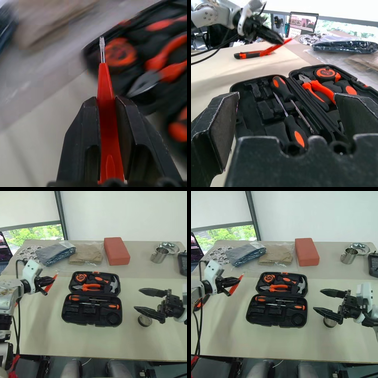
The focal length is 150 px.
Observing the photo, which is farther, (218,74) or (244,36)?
(218,74)

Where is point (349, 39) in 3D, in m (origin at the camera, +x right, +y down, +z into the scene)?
(0.230, -0.190, 0.552)

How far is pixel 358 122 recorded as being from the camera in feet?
0.252

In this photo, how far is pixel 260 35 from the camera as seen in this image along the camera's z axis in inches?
15.43

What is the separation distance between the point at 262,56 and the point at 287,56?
0.326 ft

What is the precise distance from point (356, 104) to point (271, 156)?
0.174ft

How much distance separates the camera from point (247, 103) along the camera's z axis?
329 mm

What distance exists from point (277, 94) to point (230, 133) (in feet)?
0.870

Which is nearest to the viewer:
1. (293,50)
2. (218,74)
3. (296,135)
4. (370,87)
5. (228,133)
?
(228,133)

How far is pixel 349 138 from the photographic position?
0.284 feet

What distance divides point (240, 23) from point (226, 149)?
0.347 meters

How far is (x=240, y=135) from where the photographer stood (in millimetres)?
243

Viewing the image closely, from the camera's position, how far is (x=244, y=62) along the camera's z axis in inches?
21.80

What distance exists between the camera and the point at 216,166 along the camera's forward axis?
65 mm

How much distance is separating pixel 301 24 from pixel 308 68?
75.5 centimetres

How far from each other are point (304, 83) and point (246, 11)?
217 millimetres

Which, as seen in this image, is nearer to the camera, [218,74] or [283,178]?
[283,178]

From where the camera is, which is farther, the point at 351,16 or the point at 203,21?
the point at 351,16

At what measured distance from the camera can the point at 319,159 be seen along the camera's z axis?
4.5 centimetres

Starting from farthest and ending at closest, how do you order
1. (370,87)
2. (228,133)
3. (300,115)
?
(370,87), (300,115), (228,133)

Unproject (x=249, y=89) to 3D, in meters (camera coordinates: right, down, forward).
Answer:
(-0.085, -0.010, 0.373)

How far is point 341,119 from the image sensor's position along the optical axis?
3.79 inches

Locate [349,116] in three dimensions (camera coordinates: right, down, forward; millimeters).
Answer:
(36, 13, 86)
